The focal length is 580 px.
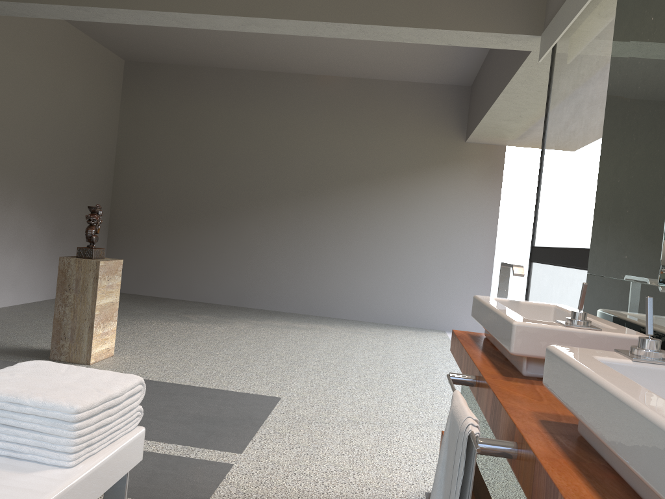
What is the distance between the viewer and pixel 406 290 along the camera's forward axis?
7.10 metres

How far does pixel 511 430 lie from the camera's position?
1118mm

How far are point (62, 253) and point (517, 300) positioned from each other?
227 inches

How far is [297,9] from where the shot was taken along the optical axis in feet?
11.6

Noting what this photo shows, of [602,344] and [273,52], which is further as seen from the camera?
[273,52]

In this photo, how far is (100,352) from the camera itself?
3950mm

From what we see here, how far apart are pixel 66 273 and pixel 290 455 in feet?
7.00

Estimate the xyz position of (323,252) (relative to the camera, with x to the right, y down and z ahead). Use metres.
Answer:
(-0.11, 0.11, 7.21)

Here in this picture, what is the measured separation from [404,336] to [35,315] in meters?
3.70

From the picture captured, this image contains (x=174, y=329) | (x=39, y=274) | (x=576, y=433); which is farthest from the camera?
(x=39, y=274)

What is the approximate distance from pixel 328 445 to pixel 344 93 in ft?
17.1

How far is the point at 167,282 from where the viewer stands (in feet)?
24.3

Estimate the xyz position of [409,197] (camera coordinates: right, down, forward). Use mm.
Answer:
(948, -565, 7091)

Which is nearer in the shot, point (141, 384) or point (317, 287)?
point (141, 384)

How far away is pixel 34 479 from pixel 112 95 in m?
6.93

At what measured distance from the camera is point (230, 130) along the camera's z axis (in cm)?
732

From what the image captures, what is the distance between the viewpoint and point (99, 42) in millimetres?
6788

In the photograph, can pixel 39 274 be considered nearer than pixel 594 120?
Yes

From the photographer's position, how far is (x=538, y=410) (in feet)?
3.96

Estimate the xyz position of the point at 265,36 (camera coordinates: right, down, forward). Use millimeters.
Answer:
(-694, -2145, 5950)

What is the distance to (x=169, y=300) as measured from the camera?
723 cm

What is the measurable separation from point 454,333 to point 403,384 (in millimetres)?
2124

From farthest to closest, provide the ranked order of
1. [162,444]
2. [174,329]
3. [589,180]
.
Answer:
[174,329]
[589,180]
[162,444]
